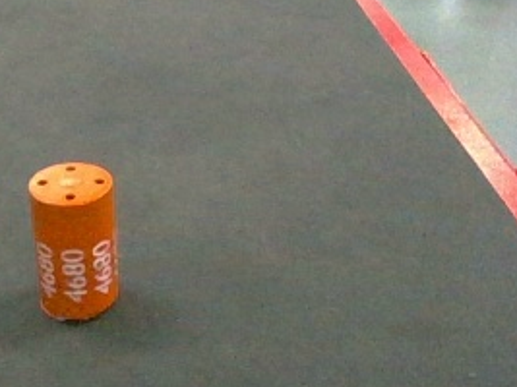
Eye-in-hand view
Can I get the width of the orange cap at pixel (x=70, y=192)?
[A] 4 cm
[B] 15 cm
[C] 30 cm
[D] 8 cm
A

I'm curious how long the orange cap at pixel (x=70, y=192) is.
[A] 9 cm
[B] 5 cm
A

